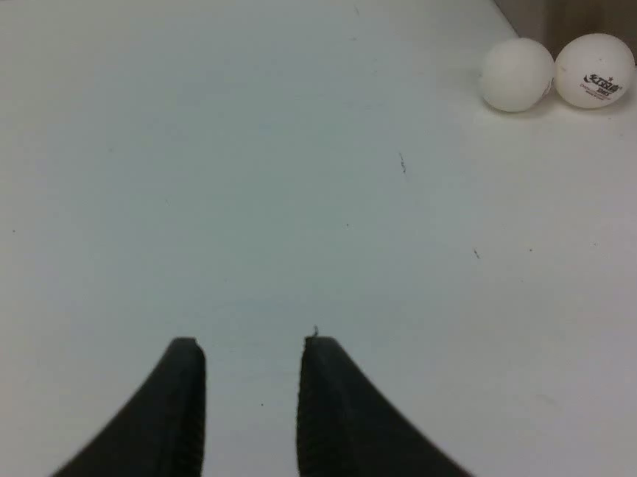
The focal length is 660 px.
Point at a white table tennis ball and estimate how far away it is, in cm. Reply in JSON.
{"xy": [593, 59], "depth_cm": 34.3}
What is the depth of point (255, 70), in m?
0.43
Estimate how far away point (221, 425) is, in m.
0.25
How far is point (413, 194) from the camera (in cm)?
33.2
